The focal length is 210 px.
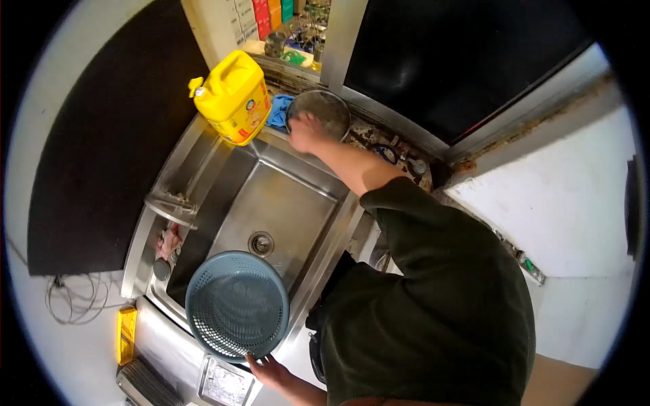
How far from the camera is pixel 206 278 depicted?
55.2 cm

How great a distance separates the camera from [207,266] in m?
0.572

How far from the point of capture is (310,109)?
662 millimetres

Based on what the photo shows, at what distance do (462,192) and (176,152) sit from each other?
3.014ft

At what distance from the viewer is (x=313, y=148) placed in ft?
1.589

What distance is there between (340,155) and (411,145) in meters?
0.374

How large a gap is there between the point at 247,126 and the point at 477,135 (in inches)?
27.53

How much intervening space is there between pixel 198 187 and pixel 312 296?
20.08 inches

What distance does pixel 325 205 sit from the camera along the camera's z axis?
117.8 centimetres

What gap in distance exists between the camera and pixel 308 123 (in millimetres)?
513

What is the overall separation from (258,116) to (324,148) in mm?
269

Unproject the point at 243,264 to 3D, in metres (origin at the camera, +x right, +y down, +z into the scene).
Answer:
(-0.264, 0.182, 0.620)

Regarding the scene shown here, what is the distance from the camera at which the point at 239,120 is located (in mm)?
494

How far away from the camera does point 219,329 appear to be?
1.688 feet

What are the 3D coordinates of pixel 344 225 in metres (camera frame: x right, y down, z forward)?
(0.058, 0.054, 0.628)

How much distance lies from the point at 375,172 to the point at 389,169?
0.082 feet

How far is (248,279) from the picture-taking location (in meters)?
0.619

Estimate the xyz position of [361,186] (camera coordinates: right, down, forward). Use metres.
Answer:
(0.065, -0.037, 0.369)
